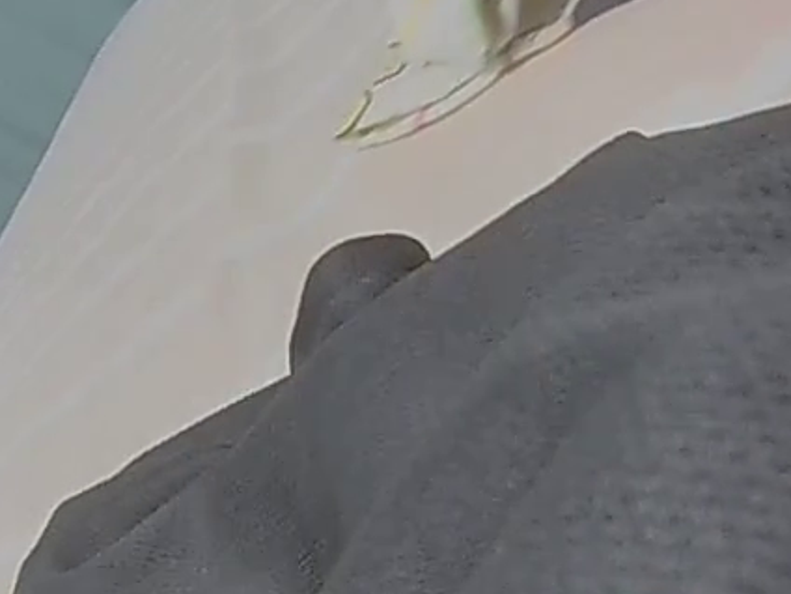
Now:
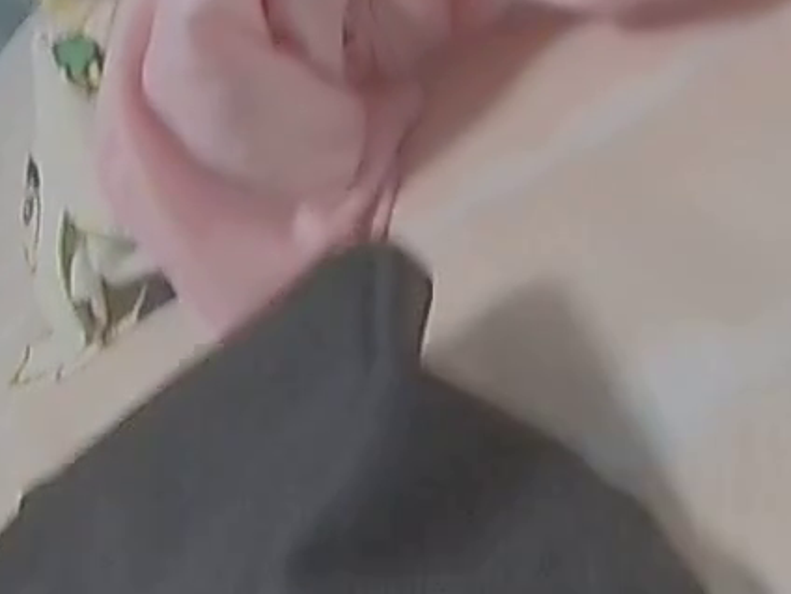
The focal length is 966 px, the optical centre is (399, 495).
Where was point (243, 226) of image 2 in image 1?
out of view
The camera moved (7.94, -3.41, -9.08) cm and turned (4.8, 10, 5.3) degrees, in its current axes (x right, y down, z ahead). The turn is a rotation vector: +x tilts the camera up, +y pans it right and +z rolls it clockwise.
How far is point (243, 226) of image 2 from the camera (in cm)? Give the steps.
In image 1: out of view, so can't triangulate
Depth ≈ 21.9 cm
